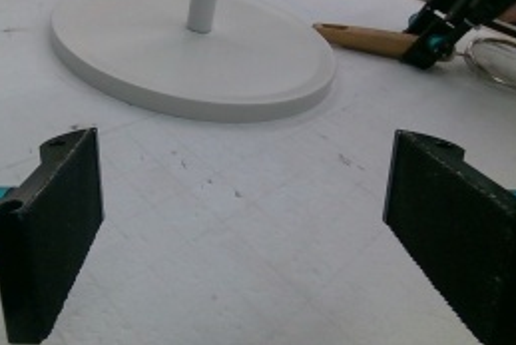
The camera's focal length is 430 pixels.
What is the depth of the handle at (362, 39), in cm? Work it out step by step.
True size ≈ 7.9 cm
Edges: (320, 32), (408, 47)
Size in the image = √((408 - 320)² + (47 - 32)²) = 89 px
Distance = focal length × true size / size in the image = 430 × 7.9 / 89 = 38.2 cm
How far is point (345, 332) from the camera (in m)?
0.159
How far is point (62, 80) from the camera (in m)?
0.268
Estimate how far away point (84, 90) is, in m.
0.263
